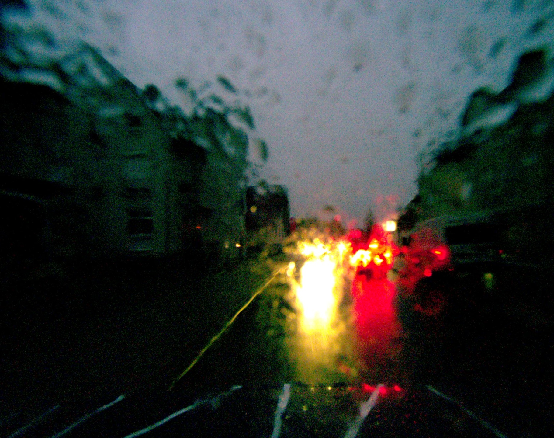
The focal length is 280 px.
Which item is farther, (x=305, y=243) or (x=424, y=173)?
(x=305, y=243)

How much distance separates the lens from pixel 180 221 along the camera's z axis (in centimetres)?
1782

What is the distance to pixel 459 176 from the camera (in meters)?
18.5

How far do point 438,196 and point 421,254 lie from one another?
11.6 meters

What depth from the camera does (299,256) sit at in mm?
32006

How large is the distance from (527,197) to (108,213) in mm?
22036

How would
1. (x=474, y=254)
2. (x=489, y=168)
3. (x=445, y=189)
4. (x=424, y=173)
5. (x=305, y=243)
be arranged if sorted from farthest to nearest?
(x=305, y=243), (x=424, y=173), (x=445, y=189), (x=489, y=168), (x=474, y=254)

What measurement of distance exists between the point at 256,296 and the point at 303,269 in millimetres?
8258

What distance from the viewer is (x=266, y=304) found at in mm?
7697

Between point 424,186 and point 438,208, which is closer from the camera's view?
point 438,208

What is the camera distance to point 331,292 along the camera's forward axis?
9096mm

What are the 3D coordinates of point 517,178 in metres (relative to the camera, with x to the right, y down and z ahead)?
(10.93, -1.83, 12.38)

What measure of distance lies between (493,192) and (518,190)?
6.77ft

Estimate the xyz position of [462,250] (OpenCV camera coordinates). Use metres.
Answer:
(6.78, 1.13, 9.82)

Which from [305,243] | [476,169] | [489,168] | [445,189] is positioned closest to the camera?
[489,168]

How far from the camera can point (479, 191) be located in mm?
15667

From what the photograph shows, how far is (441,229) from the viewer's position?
10.6 meters

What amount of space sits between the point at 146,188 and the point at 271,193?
20.6 metres

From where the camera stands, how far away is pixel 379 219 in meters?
41.2

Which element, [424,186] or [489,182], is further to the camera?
[424,186]

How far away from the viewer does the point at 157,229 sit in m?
17.0

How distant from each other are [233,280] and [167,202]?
7642 mm

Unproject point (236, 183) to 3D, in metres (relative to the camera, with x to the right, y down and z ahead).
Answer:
(-3.37, -2.88, 23.53)
